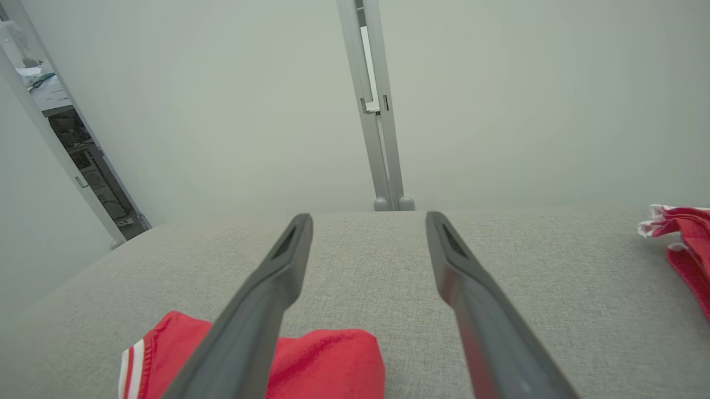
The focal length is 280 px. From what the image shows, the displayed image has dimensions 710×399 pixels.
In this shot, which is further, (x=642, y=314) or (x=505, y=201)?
(x=505, y=201)

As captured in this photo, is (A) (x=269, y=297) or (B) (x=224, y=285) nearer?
(A) (x=269, y=297)

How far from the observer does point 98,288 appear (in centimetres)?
42.4

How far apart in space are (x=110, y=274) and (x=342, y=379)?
0.483 m

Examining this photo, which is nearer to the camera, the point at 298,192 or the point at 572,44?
the point at 572,44

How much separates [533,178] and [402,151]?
0.997 feet

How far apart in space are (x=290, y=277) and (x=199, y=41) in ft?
2.710

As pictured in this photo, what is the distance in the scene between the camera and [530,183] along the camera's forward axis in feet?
2.098

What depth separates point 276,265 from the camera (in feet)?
0.275

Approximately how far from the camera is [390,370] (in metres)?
0.222

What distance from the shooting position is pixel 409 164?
2.316ft

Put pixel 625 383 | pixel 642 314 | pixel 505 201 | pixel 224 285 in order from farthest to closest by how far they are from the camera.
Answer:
1. pixel 505 201
2. pixel 224 285
3. pixel 642 314
4. pixel 625 383

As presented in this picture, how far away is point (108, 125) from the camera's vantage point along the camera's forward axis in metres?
0.918

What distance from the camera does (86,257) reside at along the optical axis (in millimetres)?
794

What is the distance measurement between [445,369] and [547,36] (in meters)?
0.593

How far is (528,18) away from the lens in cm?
50.0

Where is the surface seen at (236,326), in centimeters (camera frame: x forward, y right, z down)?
(6.4, -2.7, 2.9)

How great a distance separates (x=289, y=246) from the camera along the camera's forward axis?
9.1 centimetres

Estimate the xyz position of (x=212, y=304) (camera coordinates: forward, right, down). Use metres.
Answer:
(0.329, -0.166, 0.123)

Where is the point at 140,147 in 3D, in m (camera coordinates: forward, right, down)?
(0.929, -0.714, -0.174)

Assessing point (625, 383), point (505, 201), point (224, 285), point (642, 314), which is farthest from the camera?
point (505, 201)

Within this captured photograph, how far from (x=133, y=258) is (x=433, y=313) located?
51.5cm

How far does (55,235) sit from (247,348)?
1.004 metres
